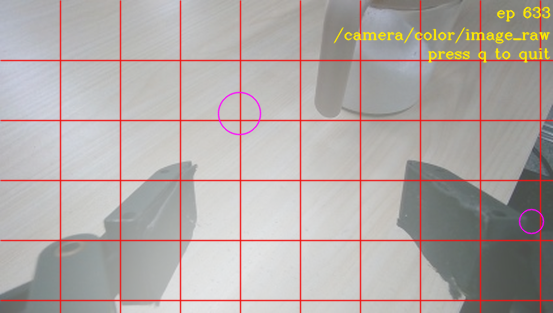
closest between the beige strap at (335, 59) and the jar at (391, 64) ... the beige strap
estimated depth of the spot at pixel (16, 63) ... 256 mm
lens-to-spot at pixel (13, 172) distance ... 174 mm
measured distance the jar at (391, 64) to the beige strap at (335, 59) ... 50 mm
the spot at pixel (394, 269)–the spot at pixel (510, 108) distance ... 155 mm
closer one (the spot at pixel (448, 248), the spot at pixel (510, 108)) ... the spot at pixel (448, 248)
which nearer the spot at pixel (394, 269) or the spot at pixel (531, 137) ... the spot at pixel (394, 269)
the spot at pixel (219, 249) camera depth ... 143 mm
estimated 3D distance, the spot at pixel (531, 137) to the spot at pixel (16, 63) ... 415 mm
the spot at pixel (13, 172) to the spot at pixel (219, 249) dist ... 143 mm
